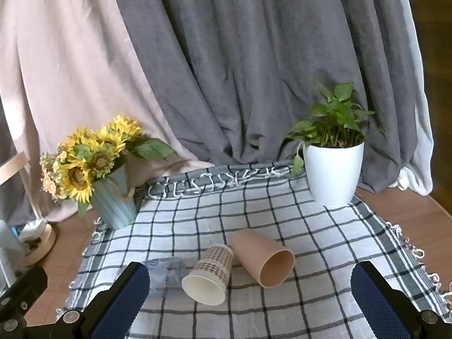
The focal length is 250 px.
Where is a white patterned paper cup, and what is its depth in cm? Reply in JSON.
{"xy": [206, 282], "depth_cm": 36.0}
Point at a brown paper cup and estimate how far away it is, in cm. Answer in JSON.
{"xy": [260, 255], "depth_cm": 37.9}
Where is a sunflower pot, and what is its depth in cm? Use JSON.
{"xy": [111, 200], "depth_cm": 54.5}
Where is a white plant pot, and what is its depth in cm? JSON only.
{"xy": [332, 169], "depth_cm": 49.6}
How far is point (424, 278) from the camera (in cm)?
33.7
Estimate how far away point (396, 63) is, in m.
0.42
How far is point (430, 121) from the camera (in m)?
0.48
